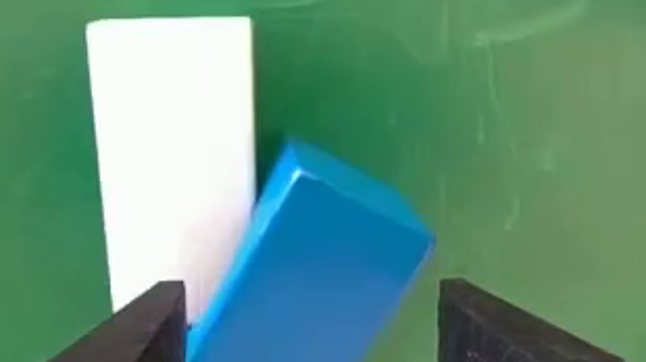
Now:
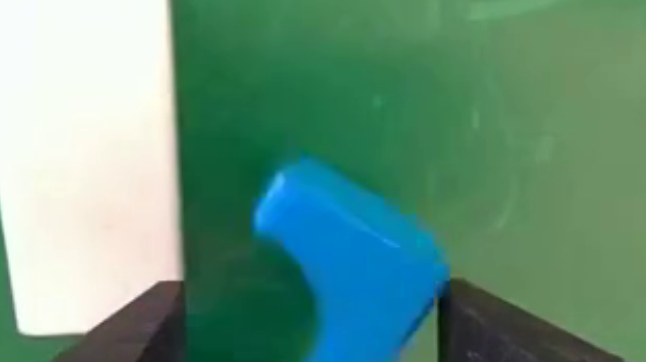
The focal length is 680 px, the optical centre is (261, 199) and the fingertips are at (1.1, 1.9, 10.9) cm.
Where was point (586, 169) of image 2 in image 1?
[585, 176]
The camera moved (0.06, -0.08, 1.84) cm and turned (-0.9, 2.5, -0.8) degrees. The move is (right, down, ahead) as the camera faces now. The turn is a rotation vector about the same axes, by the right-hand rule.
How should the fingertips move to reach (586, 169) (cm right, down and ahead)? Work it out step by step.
Same point in image 1: (585, 176)
Lens distortion: small
With the camera's turn undone = (585, 176) rotated by (0.9, -2.5, 0.8) degrees = (550, 170)
Disparity in x = 550 − 586 = -36 px
Pixels from centre = 550 − 261 = 289 px
Depth = (focal length × move right − pixels from centre × move ahead) ÷ disparity = (680 × 0.06 − 289 × 1.84) ÷ (-36) = (40.8 − 531.76) ÷ (-36) = -490.96 ÷ (-36) = 13.6 cm
Right of the camera = (x − centre x) × depth ÷ focal length = (586 − 261) × 13.6 ÷ 680 = 6.5 cm
Down from the camera = (y − centre y) × depth ÷ focal length = (169 − 199) × 13.6 ÷ 680 = -0.6 cm
From the fingertips = (right, down, depth) − fingertips = (6.5, -0.6, 13.6) − (1.1, 1.9, 10.9) = (5.4, -2.5, 2.7) cm
Between the fingers? no
